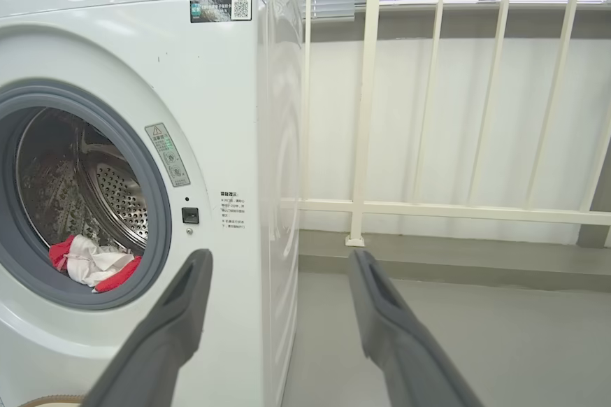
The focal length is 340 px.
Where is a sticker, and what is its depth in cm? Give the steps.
Position in the image: (156, 131)
Edge pixels: (153, 124), (183, 185)
Size in the image = √((183 − 153)² + (185 − 124)²) = 68 px
Real size ≈ 8.1 cm
Distance from the camera = focal length × real size / size in the image = 340 × 8.1 / 68 = 40.5 cm
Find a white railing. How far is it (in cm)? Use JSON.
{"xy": [557, 217], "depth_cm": 109.9}
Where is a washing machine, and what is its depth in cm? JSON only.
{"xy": [78, 79], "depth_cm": 41.1}
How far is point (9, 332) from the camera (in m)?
0.542
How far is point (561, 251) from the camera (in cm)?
114.5
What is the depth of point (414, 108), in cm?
114.5
